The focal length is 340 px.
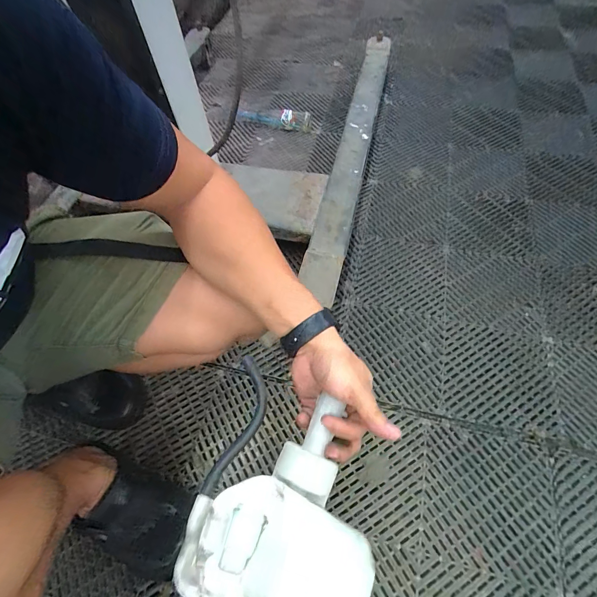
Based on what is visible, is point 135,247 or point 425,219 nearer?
point 135,247

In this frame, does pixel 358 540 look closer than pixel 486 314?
Yes

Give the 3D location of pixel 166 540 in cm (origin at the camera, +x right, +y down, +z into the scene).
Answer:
(-19.5, 35.8, 49.9)

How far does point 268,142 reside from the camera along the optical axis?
3.508 feet

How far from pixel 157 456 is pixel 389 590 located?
431 mm

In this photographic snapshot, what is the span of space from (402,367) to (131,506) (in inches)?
20.38

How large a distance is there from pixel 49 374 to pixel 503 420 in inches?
28.48

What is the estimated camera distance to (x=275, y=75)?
1.32m

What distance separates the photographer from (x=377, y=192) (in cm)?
93.5

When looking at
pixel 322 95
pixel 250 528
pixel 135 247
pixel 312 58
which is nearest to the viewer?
pixel 250 528

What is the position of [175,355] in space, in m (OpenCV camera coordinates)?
(-0.169, 0.079, 0.464)

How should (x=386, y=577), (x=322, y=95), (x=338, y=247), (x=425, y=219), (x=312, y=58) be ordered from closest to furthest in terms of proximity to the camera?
1. (x=386, y=577)
2. (x=338, y=247)
3. (x=425, y=219)
4. (x=322, y=95)
5. (x=312, y=58)

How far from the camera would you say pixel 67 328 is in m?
0.41

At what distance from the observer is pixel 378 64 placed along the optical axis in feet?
3.63

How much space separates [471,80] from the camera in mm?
1217

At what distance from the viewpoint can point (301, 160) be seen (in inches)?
40.95

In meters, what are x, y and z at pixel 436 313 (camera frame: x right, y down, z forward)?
(0.298, 0.032, 0.726)

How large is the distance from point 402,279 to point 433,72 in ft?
3.29

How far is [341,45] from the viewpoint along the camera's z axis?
4.542ft

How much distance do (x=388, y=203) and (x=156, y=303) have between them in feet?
2.29

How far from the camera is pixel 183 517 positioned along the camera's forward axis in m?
0.51

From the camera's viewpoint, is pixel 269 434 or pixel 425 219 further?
pixel 425 219

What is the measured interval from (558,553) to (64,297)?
79.0cm
